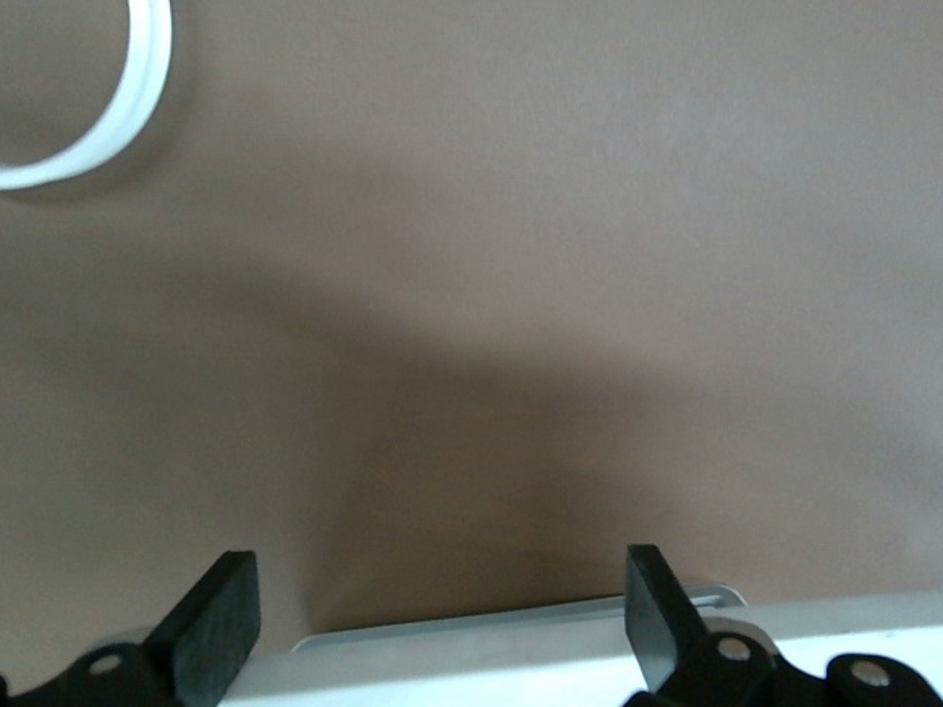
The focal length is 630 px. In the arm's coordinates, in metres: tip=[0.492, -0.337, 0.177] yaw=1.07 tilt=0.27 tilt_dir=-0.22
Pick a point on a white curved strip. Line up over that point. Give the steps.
White curved strip: pixel (144, 75)
Where the gripper would land: (438, 326)
Error right in the image ≈ -0.123 m
Error up in the image ≈ 0.127 m
Image right, in the arm's axes = (cos(yaw), sin(yaw)) = (cos(1.07), sin(1.07)) = (0.480, 0.877)
Image up, in the arm's axes = (-sin(yaw), cos(yaw)) = (-0.877, 0.480)
Move = error right * image right + error up * image up = -0.123 * (0.480, 0.877) + 0.127 * (-0.877, 0.480) = (-0.170, -0.047) m
Target = tip + move = (0.492, -0.337) + (-0.170, -0.047) = (0.322, -0.384) m
Length of the move = sqrt((-0.170)^2 + (-0.047)^2) = 0.176 m
Lined up already (within 0.02 m)? 0.176 >= 0.02, so no
